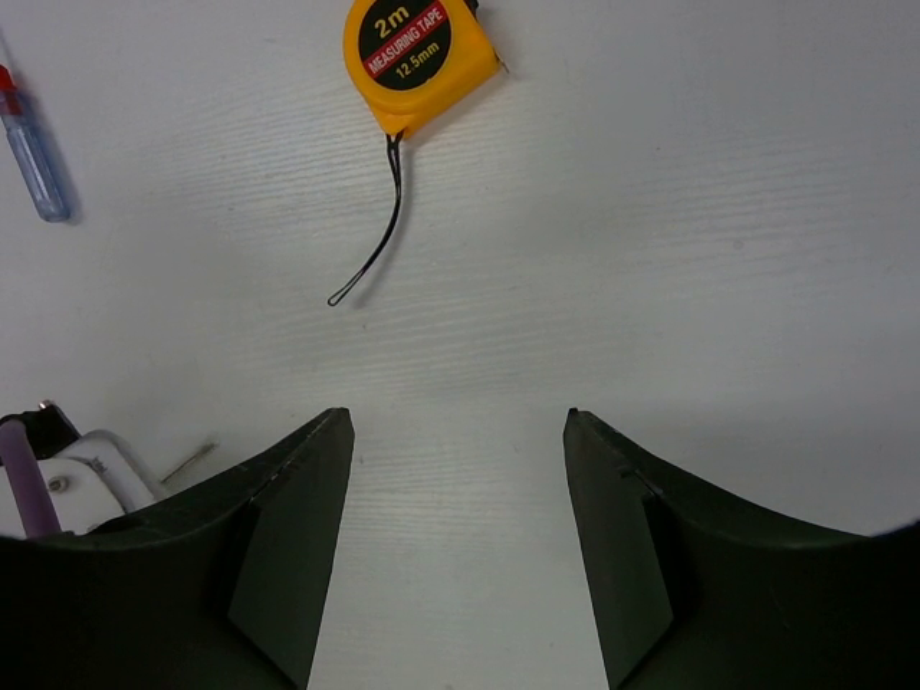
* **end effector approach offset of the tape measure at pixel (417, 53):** 15.5 cm
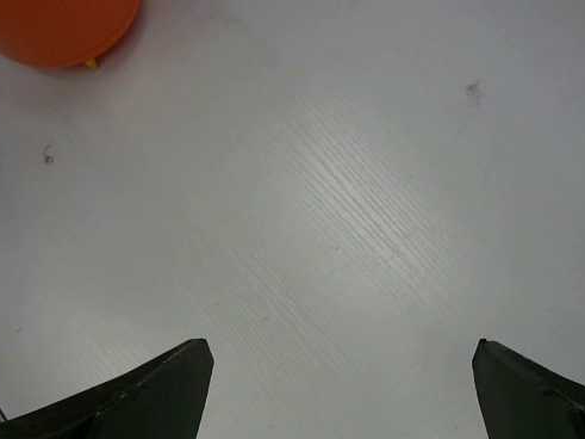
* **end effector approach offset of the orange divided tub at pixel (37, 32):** 28.9 cm
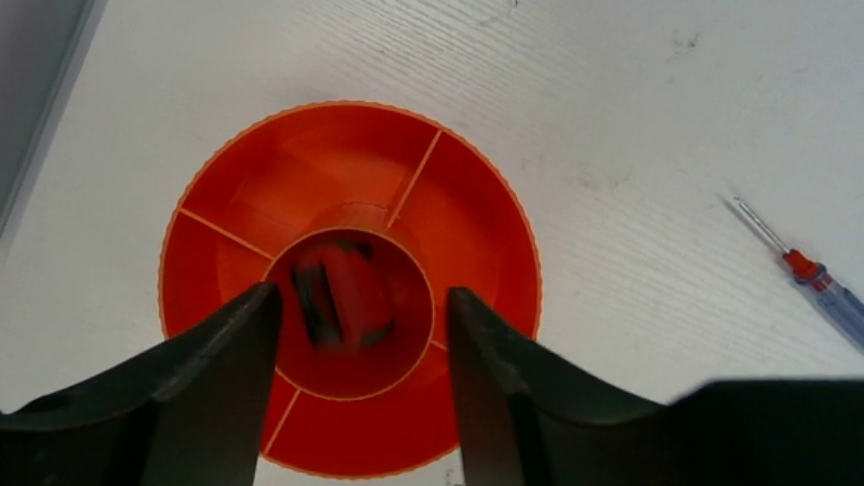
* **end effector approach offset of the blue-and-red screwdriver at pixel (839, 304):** 8.3 cm
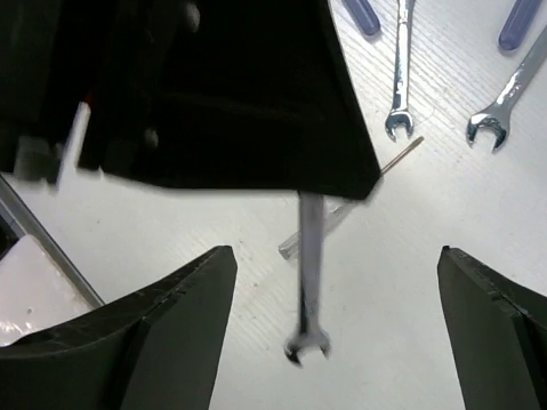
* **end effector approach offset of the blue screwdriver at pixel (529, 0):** 23.3 cm
